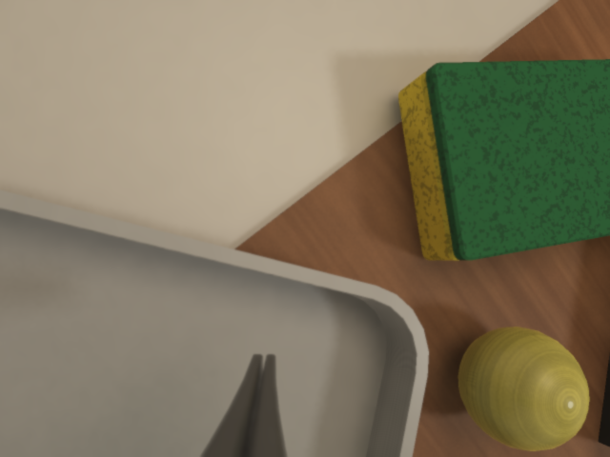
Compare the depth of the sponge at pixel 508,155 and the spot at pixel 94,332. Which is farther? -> The sponge at pixel 508,155.
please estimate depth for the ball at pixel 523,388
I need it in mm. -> Approx. 138 mm.
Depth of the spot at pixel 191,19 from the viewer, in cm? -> Approx. 15.7 cm.
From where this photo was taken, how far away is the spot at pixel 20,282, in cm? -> Approx. 13.1 cm.
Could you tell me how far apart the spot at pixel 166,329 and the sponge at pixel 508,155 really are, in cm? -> Approx. 13.6 cm.
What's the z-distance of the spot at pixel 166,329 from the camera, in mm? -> Approx. 142 mm.
